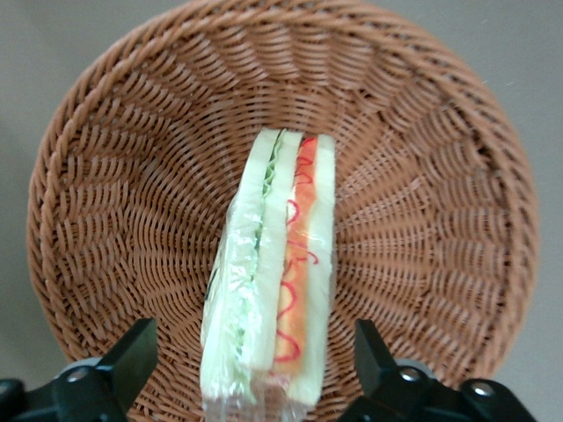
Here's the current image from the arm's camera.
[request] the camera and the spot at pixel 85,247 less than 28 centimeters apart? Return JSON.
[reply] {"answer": true}
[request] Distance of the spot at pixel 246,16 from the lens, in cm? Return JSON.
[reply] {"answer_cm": 16.8}
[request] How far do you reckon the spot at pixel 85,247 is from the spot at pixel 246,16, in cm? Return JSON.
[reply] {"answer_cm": 17.0}
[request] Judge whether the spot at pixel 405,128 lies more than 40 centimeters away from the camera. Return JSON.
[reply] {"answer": false}
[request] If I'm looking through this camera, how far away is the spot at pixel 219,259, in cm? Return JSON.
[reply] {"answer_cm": 17.6}
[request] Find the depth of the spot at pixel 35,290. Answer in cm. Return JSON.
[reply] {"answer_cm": 20.5}
